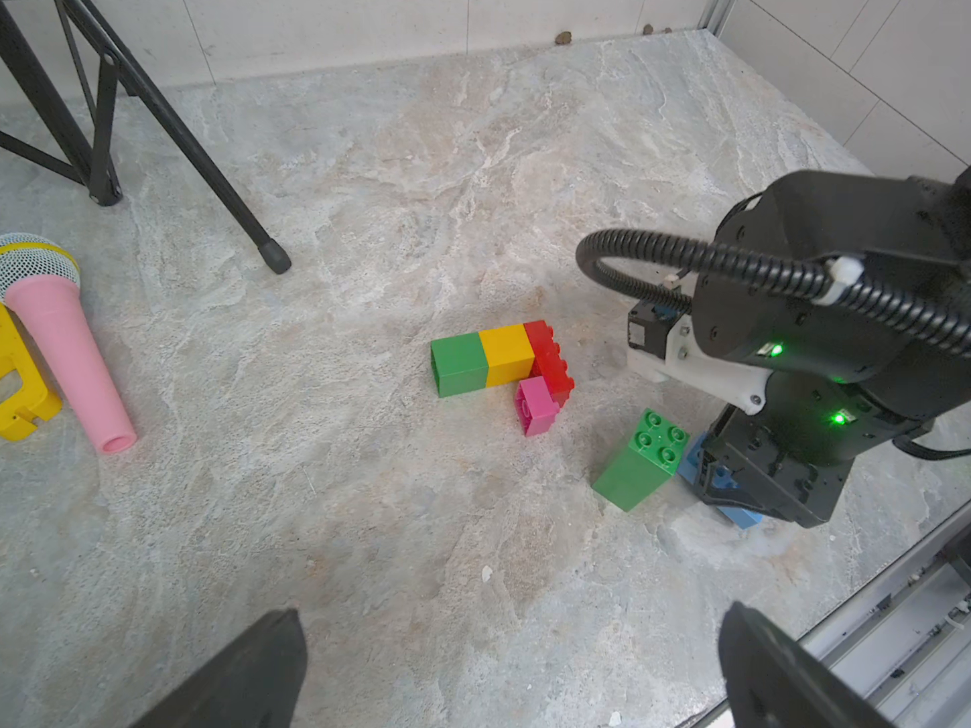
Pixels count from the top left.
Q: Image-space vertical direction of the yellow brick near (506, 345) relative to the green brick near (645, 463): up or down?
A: Up
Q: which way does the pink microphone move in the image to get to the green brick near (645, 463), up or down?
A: Down
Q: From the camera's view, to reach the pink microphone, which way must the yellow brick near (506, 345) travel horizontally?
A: Left
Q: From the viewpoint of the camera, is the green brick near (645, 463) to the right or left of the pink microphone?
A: Right
